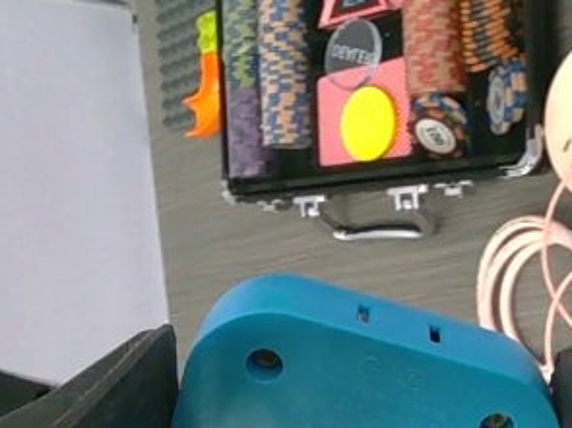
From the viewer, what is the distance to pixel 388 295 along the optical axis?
0.59 m

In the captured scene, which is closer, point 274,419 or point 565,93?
point 274,419

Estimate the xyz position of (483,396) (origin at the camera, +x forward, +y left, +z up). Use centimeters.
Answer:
(13.0, -3.2, -2.9)

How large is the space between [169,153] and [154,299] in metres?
0.17

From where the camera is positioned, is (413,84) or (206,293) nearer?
(413,84)

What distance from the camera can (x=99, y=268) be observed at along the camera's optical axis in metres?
0.87

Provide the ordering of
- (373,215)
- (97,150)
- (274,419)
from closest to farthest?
(274,419)
(373,215)
(97,150)

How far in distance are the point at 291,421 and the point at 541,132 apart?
35.8 cm

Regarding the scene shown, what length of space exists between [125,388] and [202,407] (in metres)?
0.02

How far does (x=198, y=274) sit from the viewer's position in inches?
30.66

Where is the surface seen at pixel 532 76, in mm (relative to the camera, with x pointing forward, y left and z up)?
(457, -137, 76)

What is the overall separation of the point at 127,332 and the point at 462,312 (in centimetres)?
44.0

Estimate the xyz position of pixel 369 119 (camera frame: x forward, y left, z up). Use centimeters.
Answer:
(56.7, -5.8, 6.3)

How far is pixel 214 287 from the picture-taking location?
761 mm

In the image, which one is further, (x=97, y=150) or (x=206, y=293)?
(x=97, y=150)

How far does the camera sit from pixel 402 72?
553 millimetres

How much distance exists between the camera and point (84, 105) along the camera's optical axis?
891 mm

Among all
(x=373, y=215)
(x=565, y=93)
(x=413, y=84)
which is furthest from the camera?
(x=373, y=215)

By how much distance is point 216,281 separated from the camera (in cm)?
75.7

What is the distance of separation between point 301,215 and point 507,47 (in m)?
0.25

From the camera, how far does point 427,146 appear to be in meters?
0.52

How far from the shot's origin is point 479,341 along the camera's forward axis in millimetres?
136

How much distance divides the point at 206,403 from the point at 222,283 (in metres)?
0.62
